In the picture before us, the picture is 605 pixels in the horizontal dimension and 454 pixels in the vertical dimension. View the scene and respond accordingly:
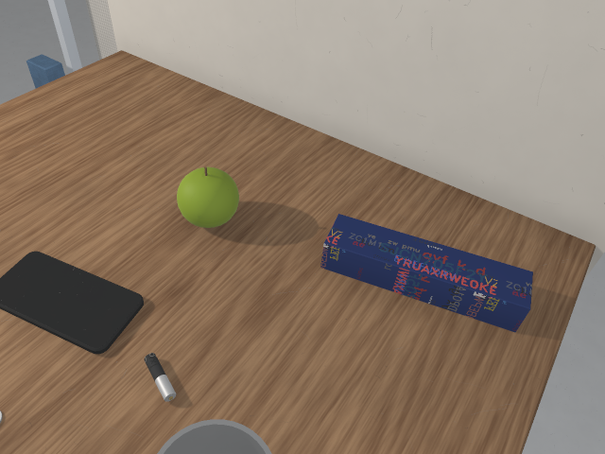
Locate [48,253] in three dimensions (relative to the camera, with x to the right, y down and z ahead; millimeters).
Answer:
(-267, 28, 502)

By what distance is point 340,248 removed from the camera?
0.485m

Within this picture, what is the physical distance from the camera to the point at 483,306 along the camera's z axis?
1.530 ft

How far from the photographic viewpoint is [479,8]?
0.493m

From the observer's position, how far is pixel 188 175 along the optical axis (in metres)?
0.519

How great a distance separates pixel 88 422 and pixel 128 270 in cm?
15.7

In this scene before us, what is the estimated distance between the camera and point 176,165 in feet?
2.038

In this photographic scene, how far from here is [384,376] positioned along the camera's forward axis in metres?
0.430

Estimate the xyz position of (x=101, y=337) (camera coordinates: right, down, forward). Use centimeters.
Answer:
(-17.8, 9.8, 42.7)

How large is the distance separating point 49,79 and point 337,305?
4.607ft

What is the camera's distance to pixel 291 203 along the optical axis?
0.583 m

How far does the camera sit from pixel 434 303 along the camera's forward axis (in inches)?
19.16

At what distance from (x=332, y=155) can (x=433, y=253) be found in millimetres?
226

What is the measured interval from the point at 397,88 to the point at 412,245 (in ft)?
0.678

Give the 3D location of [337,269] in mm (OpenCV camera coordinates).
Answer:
(36, 43, 506)

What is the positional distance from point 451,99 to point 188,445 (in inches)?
17.76

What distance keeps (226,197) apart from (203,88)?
323mm

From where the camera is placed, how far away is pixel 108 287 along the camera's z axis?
1.532ft
